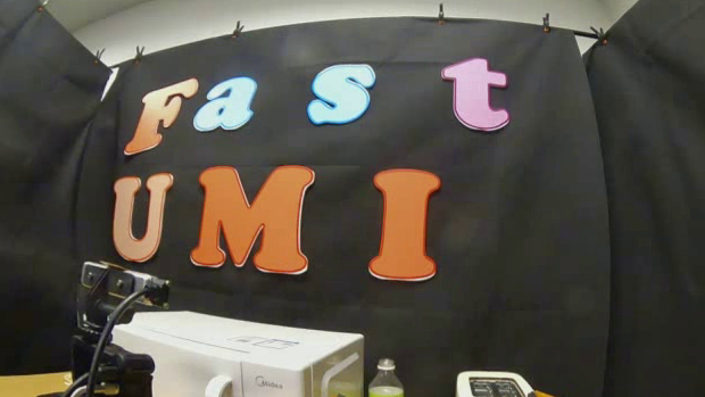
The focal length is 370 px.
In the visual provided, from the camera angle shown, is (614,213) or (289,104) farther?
(289,104)

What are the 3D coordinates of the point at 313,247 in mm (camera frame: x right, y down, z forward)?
(-98, 132, 868)

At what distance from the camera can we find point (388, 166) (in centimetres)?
89.0

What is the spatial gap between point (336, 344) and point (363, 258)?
0.355 m

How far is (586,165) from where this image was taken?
777 millimetres

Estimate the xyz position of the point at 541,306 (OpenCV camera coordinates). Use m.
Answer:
(0.422, 0.276, 0.697)

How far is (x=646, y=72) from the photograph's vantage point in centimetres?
66.9

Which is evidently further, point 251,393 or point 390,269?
point 390,269

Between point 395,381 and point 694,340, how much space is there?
588mm

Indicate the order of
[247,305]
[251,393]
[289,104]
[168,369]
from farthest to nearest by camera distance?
1. [289,104]
2. [247,305]
3. [168,369]
4. [251,393]

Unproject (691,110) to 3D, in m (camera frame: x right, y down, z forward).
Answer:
(0.717, -0.260, 0.506)

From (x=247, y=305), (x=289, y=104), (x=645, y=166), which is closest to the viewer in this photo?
(x=645, y=166)

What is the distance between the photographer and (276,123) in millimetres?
1002

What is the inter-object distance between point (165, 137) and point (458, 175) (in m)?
0.925

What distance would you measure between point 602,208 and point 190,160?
1156mm

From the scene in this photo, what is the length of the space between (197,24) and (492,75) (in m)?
1.789

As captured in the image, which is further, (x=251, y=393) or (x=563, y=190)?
(x=563, y=190)

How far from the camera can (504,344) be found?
2.279 ft

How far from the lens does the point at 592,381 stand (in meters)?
0.595

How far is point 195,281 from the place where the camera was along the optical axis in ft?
2.998

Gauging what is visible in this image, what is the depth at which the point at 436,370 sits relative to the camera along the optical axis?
715 millimetres

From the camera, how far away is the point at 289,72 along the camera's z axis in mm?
1056

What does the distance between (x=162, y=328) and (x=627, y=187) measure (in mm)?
1048
